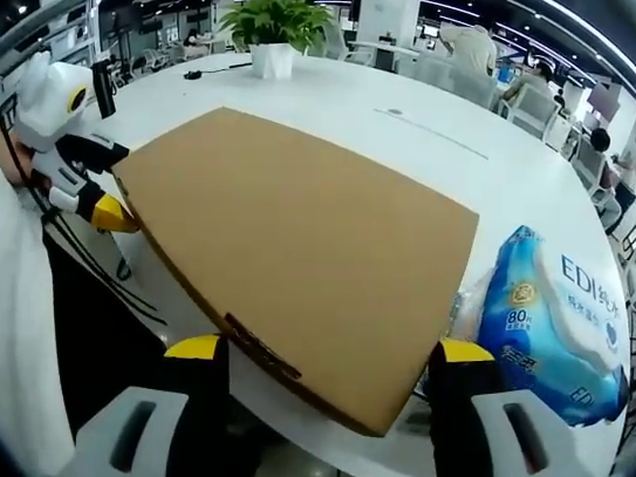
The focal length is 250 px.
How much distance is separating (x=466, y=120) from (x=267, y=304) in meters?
0.767

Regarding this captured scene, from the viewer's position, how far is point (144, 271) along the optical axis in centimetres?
21.2

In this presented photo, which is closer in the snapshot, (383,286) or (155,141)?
(383,286)

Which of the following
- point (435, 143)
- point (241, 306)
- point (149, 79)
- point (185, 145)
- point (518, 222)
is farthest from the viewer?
point (149, 79)

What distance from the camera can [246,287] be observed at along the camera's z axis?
0.345 feet

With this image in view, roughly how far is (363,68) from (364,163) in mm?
1056

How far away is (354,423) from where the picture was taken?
0.075 metres

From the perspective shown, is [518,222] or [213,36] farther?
[213,36]

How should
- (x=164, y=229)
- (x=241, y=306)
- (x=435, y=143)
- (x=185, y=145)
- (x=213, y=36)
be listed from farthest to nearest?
1. (x=213, y=36)
2. (x=435, y=143)
3. (x=185, y=145)
4. (x=164, y=229)
5. (x=241, y=306)

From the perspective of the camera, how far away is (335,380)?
0.081m

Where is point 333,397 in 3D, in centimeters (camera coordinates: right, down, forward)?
(0.5, 5.8, 7.6)

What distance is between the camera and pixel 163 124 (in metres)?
0.448

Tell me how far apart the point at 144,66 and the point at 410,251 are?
6032 mm

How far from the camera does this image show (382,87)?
691 millimetres

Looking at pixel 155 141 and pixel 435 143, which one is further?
pixel 435 143

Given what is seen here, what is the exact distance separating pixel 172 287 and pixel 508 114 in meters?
2.557

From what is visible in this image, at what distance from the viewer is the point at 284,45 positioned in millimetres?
591

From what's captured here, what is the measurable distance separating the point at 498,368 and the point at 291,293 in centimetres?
9.5

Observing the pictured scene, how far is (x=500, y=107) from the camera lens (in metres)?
1.662

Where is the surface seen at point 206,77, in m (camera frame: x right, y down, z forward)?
(-0.445, -0.633, 0.754)

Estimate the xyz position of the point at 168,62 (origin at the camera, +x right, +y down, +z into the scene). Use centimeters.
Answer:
(-322.8, -371.2, 352.0)

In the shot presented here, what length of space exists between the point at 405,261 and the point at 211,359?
0.328 ft

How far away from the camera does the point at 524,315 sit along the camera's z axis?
82mm
